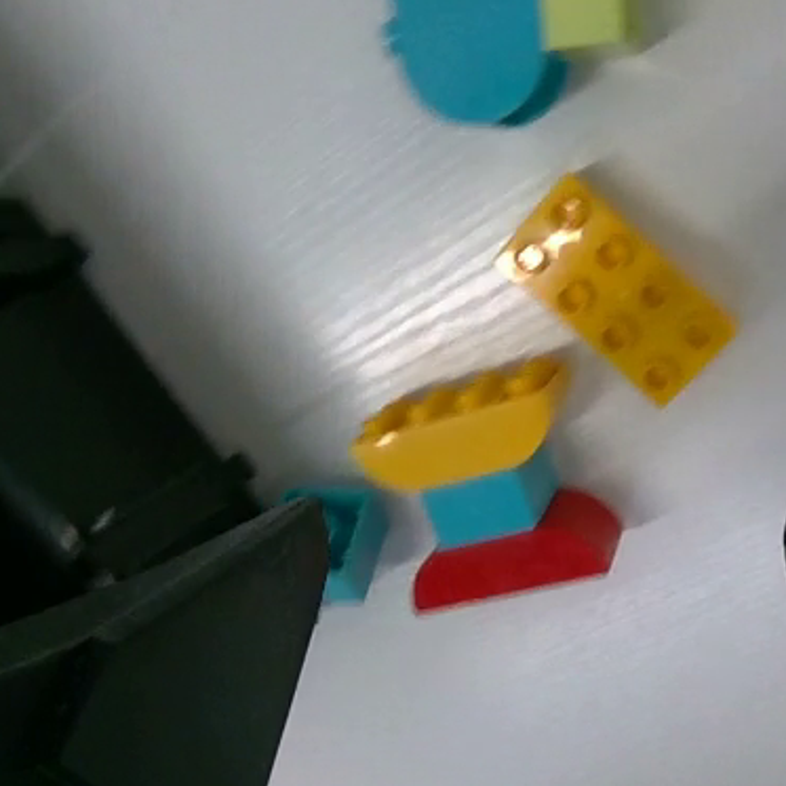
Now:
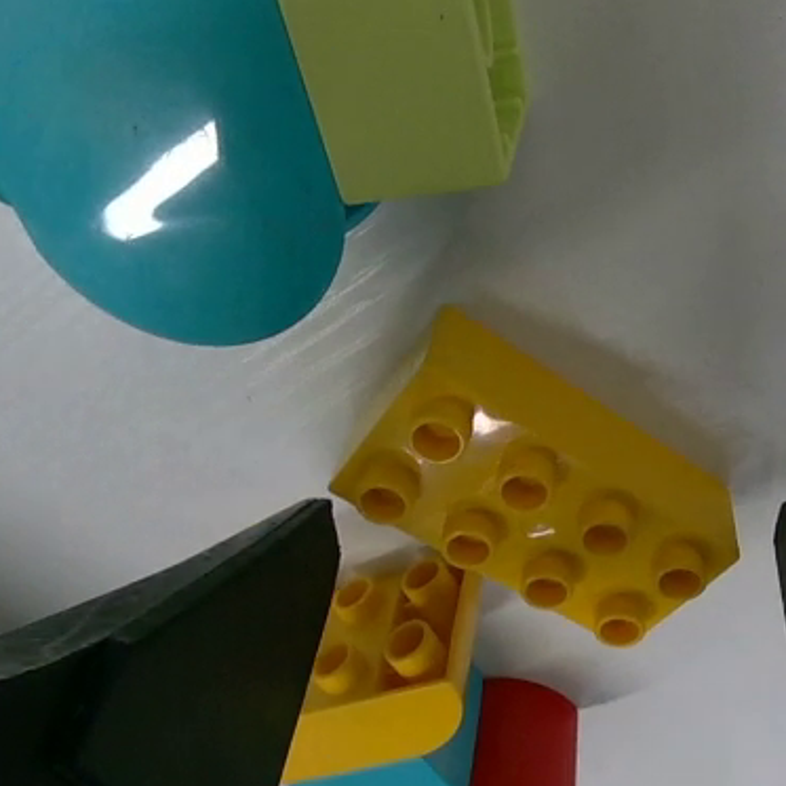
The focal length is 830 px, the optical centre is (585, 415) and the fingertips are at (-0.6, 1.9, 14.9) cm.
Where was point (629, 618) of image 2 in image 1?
[663, 372]
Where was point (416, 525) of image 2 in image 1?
[543, 285]
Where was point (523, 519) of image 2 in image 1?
[607, 282]
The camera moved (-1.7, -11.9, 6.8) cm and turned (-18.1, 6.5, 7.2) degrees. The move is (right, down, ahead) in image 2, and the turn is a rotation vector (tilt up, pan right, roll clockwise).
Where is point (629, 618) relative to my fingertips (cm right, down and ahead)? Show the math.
Match in image 1: (663, 372)
Lens distortion: small
With the camera's turn undone = (663, 372) rotated by (18.1, -6.5, -7.2) degrees = (546, 92)
Disparity in y = 92 − 618 = -526 px
Pixels from centre = 92 − 415 = -323 px
Depth = (focal length × move down − pixels from centre × move ahead) ÷ disparity = (830 × (-11.9) − (-323) × 6.8) ÷ (-526) = (-9877 − (-2196.4)) ÷ (-526) = -7680.6 ÷ (-526) = 14.6 cm
Right of the camera = (x − centre x) × depth ÷ focal length = (629 − 585) × 14.6 ÷ 830 = 0.8 cm
Down from the camera = (y − centre y) × depth ÷ focal length = (618 − 415) × 14.6 ÷ 830 = 3.6 cm
From the fingertips = (right, down, depth) − fingertips = (0.8, 3.6, 14.6) − (-0.6, 1.9, 14.9) = (1.4, 1.7, -0.3) cm
Between the fingers? yes
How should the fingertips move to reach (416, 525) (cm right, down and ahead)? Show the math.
Match in image 1: (543, 285)
Lens distortion: small
With the camera's turn undone = (543, 285) rotated by (18.1, -6.5, -7.2) degrees = (401, 2)
Disparity in y = 2 − 525 = -523 px
Pixels from centre = 2 − 415 = -413 px
Depth = (focal length × move down − pixels from centre × move ahead) ÷ disparity = (830 × (-11.9) − (-413) × 6.8) ÷ (-523) = (-9877 − (-2808.4)) ÷ (-523) = -7068.6 ÷ (-523) = 13.5 cm
Right of the camera = (x − centre x) × depth ÷ focal length = (416 − 585) × 13.5 ÷ 830 = -2.7 cm
Down from the camera = (y − centre y) × depth ÷ focal length = (525 − 415) × 13.5 ÷ 830 = 1.8 cm
From the fingertips = (right, down, depth) − fingertips = (-2.7, 1.8, 13.5) − (-0.6, 1.9, 14.9) = (-2.1, -0.1, -1.4) cm
Between the fingers? maybe
